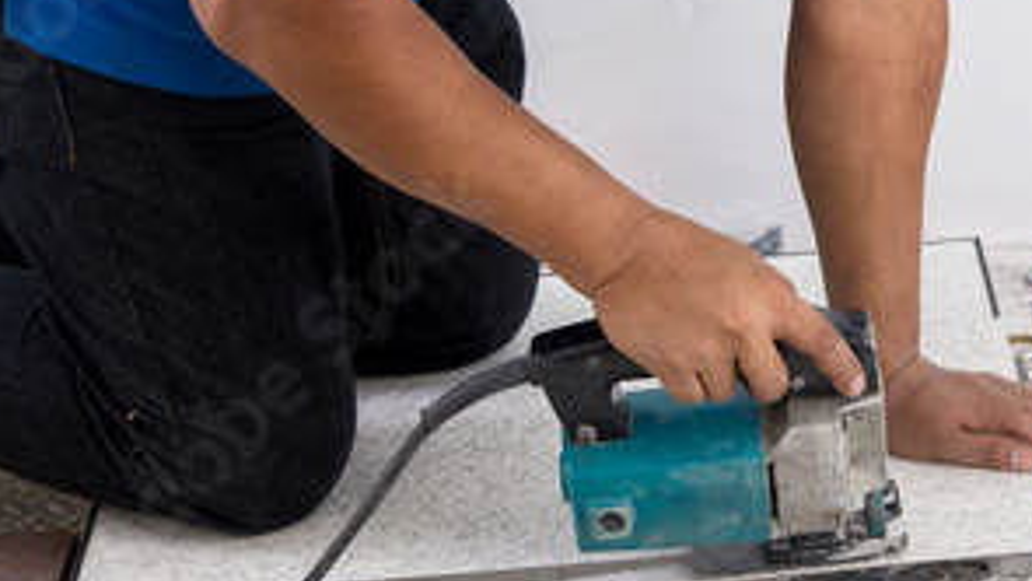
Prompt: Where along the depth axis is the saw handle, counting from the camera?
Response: Looks like 5.8 feet.

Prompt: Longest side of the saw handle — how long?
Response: around 0.7 feet

